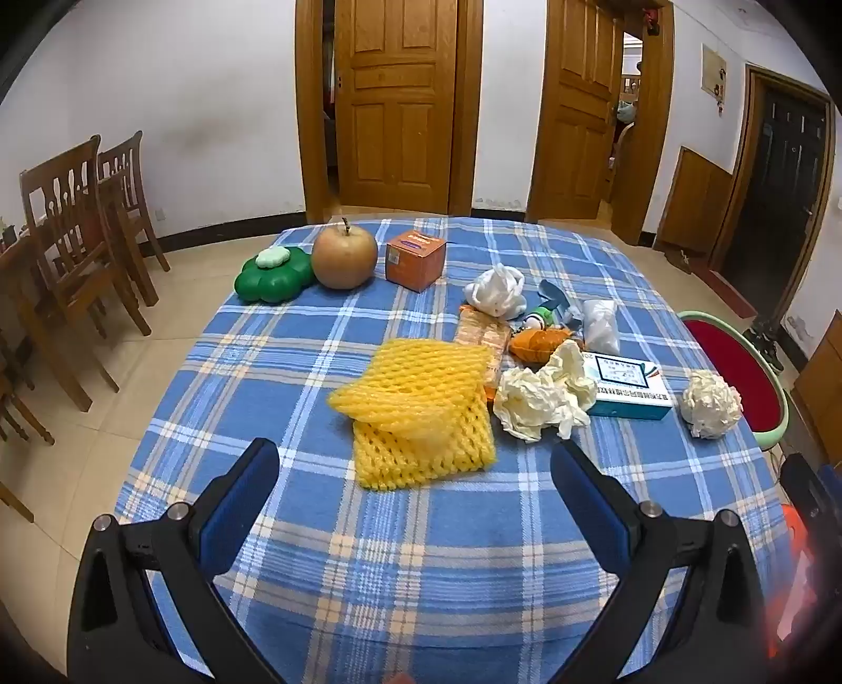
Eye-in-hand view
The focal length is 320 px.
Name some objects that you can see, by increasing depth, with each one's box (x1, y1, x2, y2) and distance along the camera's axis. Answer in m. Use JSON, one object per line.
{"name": "yellow foam net", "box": [328, 339, 495, 490], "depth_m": 0.167}
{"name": "crumpled white paper", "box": [493, 340, 597, 442], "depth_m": 0.178}
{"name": "white teal box", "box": [583, 352, 674, 420], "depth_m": 0.207}
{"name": "white plastic packet", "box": [583, 299, 620, 356], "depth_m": 0.245}
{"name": "orange snack packet", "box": [453, 304, 512, 401], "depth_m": 0.254}
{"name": "crumpled white plastic bag", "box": [464, 264, 527, 319], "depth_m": 0.261}
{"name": "green flower-shaped container", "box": [234, 247, 315, 304], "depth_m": 0.300}
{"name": "orange box", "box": [386, 229, 446, 292], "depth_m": 0.300}

